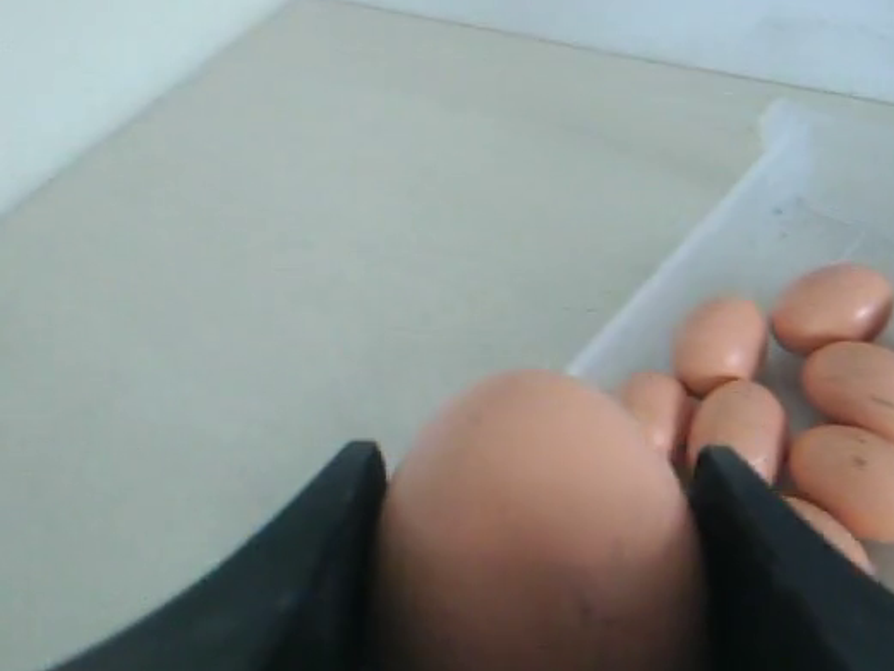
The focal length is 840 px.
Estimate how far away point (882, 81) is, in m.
0.549
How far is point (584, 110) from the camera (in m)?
0.646
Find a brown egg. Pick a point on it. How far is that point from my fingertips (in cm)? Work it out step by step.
Where the fingertips would meet: at (542, 503), depth ~ 12.0 cm
Brown egg: at (539, 579), depth ~ 8.8 cm
Forward = object depth - fingertip depth = 8.8 - 12.0 = -3.2 cm
Right of the fingertips ~ 0.0 cm
Down from the fingertips ~ -0.1 cm
Straight-line distance = sqrt(forward**2 + right**2 + down**2) = sqrt((-3.2)**2 + 0.0**2 + (-0.1)**2) = 3.2 cm
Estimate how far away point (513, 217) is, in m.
0.578
